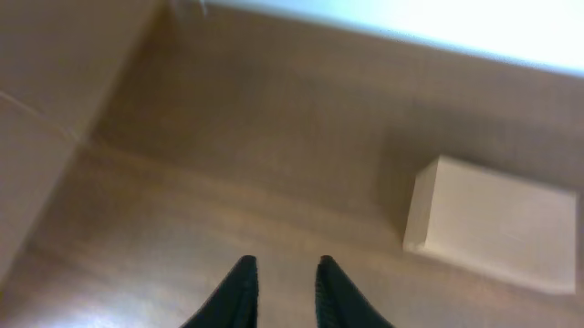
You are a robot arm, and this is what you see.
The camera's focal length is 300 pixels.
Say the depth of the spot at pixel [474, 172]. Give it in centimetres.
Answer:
About 44.2 cm from the camera.
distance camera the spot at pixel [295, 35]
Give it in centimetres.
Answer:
Estimated at 67.4 cm.
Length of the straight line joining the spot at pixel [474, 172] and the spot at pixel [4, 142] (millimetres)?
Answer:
About 730 mm.
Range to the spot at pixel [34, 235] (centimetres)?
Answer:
About 54.0 cm from the camera.
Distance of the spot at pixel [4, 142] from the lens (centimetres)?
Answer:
Roughly 46.3 cm.
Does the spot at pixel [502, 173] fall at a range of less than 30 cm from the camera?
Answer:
No
